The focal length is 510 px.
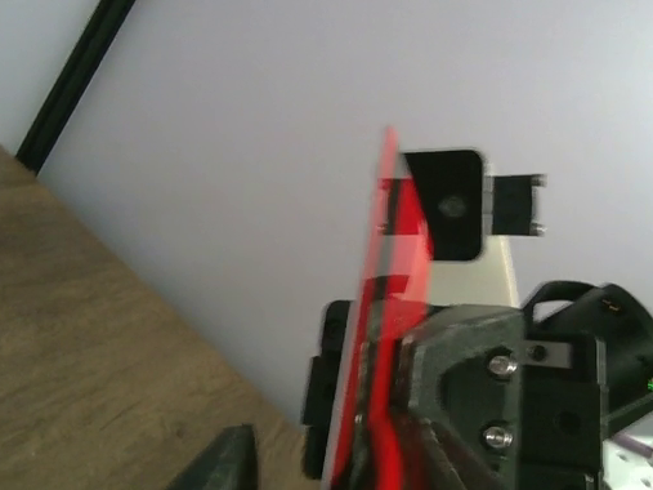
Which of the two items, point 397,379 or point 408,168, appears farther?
point 408,168

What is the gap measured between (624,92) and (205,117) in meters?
0.551

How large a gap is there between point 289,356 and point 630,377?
0.571 metres

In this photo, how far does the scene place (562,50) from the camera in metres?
0.616

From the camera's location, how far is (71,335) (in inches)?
22.20

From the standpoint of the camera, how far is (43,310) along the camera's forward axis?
1.859 ft

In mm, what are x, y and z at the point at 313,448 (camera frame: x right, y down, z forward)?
(-5, 78, 190)

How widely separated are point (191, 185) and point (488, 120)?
431mm

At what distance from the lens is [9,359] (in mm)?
488

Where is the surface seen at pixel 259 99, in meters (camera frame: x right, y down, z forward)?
(-0.094, -0.203, 0.721)

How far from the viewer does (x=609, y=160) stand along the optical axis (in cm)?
61.6

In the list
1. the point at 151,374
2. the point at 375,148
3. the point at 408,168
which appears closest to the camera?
the point at 408,168

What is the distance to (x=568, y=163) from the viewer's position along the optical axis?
628mm

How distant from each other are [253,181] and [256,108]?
101mm

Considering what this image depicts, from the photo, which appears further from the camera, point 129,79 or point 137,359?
point 129,79

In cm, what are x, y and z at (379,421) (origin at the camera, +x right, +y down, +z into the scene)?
(1.1, 3.5, 10.0)

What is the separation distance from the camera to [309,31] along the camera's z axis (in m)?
0.691

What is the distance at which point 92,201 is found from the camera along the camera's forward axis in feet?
2.680

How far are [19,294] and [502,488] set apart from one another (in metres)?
0.619

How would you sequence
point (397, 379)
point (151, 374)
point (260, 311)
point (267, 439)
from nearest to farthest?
point (397, 379), point (151, 374), point (267, 439), point (260, 311)

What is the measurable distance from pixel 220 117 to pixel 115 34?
21.0 centimetres

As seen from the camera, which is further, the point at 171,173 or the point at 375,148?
the point at 171,173

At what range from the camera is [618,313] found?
9.04 inches
